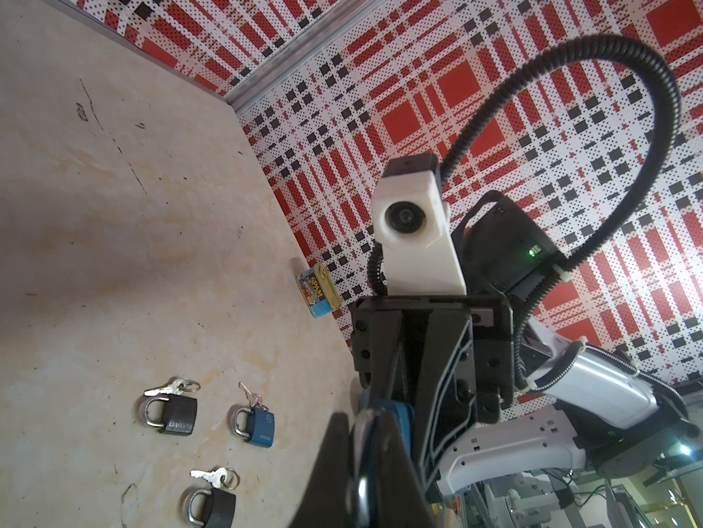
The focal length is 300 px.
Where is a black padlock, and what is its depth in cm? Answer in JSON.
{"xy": [177, 419], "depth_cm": 28.0}
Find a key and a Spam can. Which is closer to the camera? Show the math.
Key: pixel (221, 477), depth ≈ 30.5 cm
Spam can: pixel (315, 283), depth ≈ 61.4 cm
Compare the depths: 30.5 < 61.4
Answer: key
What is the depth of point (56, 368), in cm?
22.9
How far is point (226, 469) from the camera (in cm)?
31.4
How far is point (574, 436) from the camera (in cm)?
38.6
